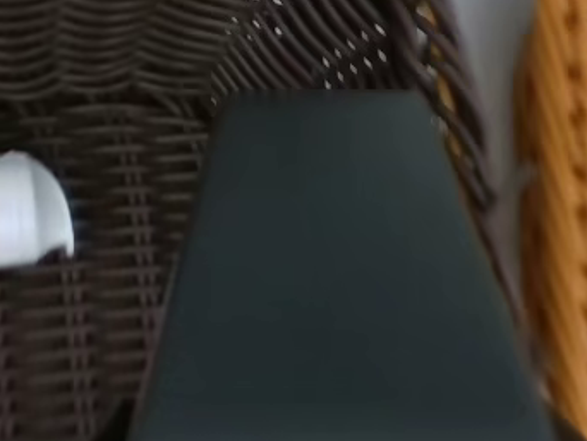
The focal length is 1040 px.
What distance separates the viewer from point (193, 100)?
33.1 centimetres

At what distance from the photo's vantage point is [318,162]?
11.7cm

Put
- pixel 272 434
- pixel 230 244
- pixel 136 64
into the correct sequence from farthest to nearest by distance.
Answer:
pixel 136 64, pixel 230 244, pixel 272 434

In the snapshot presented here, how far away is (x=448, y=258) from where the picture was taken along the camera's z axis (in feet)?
0.333

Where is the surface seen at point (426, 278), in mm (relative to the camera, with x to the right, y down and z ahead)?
(13, 6, 98)

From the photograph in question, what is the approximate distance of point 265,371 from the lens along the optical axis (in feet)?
0.283

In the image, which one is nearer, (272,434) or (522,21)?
(272,434)

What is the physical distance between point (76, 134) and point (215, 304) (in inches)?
9.25

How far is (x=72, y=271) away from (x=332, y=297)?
0.755 feet

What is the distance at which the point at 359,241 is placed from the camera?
0.103 m

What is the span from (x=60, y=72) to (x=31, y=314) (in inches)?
2.86

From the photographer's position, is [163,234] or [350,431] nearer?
[350,431]

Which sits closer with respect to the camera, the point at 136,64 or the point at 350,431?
the point at 350,431

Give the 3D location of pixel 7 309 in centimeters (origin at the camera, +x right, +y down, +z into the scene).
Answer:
(-8.4, 2.6, 30.8)

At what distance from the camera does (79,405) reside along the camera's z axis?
0.311 metres

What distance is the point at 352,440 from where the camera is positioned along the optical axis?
0.080m

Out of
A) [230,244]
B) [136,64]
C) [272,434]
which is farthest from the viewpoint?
[136,64]

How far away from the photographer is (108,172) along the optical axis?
1.049 ft

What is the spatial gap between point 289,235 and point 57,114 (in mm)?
229

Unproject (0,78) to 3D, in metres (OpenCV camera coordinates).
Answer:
(-0.087, -0.042, 0.309)

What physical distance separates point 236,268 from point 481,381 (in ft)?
0.084

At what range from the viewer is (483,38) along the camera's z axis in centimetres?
37.6
